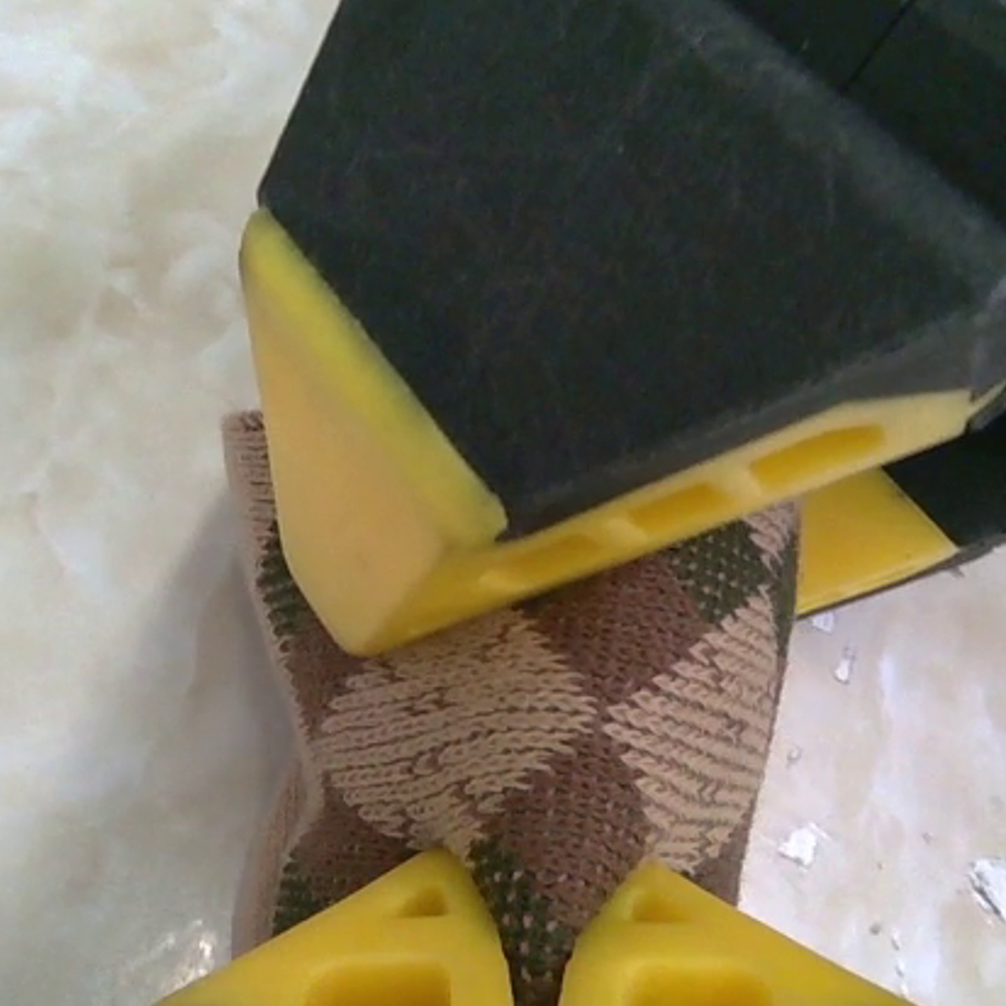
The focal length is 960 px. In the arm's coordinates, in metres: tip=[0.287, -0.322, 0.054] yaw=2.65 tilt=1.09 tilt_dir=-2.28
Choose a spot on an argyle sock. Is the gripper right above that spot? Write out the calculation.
Argyle sock: pixel (544, 707)
Where the gripper would land: (535, 918)
Gap right in the picture ≈ -0.006 m
Gap up in the picture ≈ 0.014 m
Picture right, in the arm's axes = (cos(yaw), sin(yaw)) = (cos(2.65), sin(2.65)) = (-0.882, 0.472)
Picture up, in the arm's axes = (-sin(yaw), cos(yaw)) = (-0.472, -0.882)
Move = gap right × picture right + gap up × picture up = -0.006 × (-0.882, 0.472) + 0.014 × (-0.472, -0.882) = (-0.001, -0.015) m
Goal = tip + move = (0.287, -0.322) + (-0.001, -0.015) = (0.286, -0.337) m
Distance to move = √((-0.001)² + (-0.015)²) = 0.015 m
Lined up (within 0.02 m)? 0.015 < 0.02, so yes
